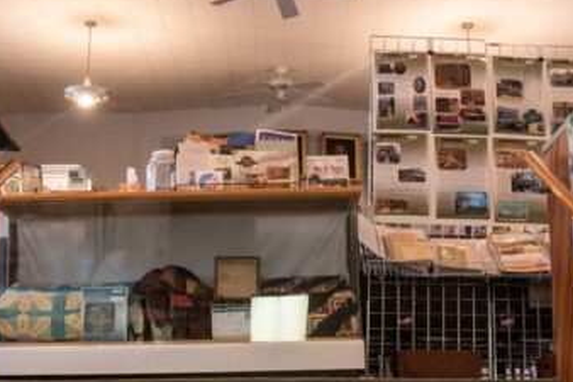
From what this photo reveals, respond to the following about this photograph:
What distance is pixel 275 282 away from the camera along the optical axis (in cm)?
480

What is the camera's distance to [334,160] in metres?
5.13

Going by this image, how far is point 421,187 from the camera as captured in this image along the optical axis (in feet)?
24.3

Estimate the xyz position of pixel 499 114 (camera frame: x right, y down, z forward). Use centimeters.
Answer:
(167, -60, 774)

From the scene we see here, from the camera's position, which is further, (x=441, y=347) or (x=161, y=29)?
(x=161, y=29)

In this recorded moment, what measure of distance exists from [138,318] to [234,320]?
18.6 inches

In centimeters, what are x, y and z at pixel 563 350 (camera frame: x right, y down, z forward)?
(97, 56, 349)

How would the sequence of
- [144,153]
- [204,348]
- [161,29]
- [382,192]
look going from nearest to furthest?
[204,348], [382,192], [161,29], [144,153]

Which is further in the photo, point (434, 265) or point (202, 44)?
point (202, 44)

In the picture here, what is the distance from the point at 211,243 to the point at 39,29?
15.5 feet

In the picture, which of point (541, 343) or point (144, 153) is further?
point (144, 153)

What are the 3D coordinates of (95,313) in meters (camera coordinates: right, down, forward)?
(-0.93, 0.59, 4.78)

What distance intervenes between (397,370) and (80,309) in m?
1.67

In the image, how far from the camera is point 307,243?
483 centimetres

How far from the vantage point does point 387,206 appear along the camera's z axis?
24.0 ft

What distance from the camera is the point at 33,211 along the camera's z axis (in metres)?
4.92

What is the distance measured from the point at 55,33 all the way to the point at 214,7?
1641 mm

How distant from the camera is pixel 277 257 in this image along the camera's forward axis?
483 cm

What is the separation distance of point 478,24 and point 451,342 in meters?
4.19

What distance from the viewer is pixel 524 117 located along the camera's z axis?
7780 mm

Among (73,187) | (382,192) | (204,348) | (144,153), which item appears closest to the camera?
(204,348)

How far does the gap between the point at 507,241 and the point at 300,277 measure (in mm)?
1522

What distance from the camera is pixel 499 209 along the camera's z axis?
7303 millimetres
